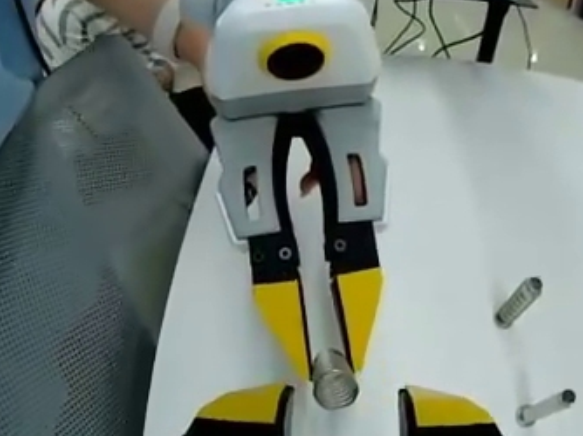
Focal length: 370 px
Operator: depth of the spot at column 142, row 180
1) 69.2 cm
2) 32.0 cm
Robot: 2
Operator: depth of the spot at column 149, row 318
1) 49.6 cm
2) 29.7 cm
3) 17.8 cm
4) 82.8 cm
Robot: 2
Operator: depth of the spot at column 63, row 114
1) 13.3 cm
2) 25.5 cm
3) 48.7 cm
4) 93.3 cm
Robot: 2
Operator: depth of the spot at column 573, row 28
1) 432.8 cm
2) 713.9 cm
3) 262.4 cm
4) 1177.6 cm
Robot: 3
Operator: depth of the spot at column 529, row 47
1) 356.2 cm
2) 216.1 cm
3) 131.1 cm
4) 79.6 cm
Robot: 2
Operator: depth of the spot at column 545, row 410
1) 10.4 cm
2) 16.5 cm
Robot: 2
Operator: Quick one: depth of the spot at column 444, row 28?
1) 351.2 cm
2) 102.4 cm
3) 232.9 cm
4) 154.5 cm
Robot: 3
Operator: So how far is the spot at column 149, row 318 from the spot at column 444, row 28?
1) 564.9 cm
2) 281.3 cm
Robot: 2
